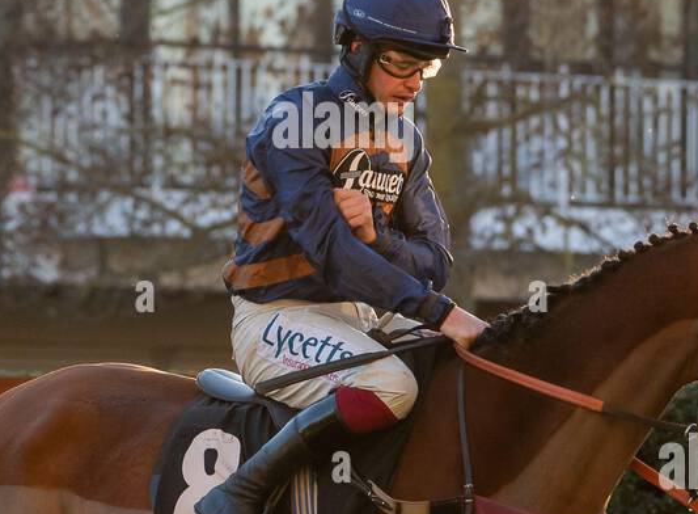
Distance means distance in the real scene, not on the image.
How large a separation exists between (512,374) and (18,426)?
5.57ft

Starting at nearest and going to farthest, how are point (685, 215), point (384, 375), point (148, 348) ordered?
point (384, 375), point (685, 215), point (148, 348)

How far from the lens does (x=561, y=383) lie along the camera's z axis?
7.15m

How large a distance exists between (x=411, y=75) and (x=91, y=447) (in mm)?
1523

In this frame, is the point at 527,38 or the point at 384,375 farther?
the point at 527,38

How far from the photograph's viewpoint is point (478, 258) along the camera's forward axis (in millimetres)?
17618

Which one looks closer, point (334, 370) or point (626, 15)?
point (334, 370)

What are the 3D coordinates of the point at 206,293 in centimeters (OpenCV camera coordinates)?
(-123, 31, 2289)

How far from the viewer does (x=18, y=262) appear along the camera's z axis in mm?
18658

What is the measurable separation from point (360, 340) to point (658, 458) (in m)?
4.20

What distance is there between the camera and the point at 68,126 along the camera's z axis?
19352 millimetres

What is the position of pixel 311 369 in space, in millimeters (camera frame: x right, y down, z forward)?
(-104, 306, 7248)

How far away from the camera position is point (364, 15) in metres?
7.31

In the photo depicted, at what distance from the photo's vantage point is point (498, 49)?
21.8 meters

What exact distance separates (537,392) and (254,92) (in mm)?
12876

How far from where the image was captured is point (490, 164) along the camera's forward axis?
21678mm

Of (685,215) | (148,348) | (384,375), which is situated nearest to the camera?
(384,375)

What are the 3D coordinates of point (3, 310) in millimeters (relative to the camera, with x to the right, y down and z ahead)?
(-2979, 457, 22810)

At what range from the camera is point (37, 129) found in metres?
19.6

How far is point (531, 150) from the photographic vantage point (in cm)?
1946

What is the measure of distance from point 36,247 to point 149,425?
10.7m

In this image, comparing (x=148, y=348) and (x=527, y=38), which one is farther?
(x=148, y=348)

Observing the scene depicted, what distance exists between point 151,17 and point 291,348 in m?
11.7
